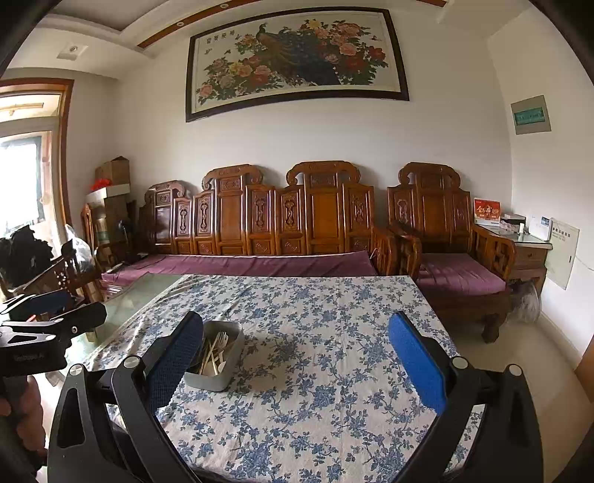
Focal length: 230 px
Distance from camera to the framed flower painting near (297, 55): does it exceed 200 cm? no
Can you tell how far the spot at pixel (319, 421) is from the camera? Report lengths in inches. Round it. approximately 14 in
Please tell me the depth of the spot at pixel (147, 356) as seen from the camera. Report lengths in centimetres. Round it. approximately 7 cm
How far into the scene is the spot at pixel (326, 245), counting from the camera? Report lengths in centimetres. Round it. approximately 157 cm
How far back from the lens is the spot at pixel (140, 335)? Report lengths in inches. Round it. approximately 23 in
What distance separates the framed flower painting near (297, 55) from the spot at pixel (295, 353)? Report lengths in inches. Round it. approximately 75 in
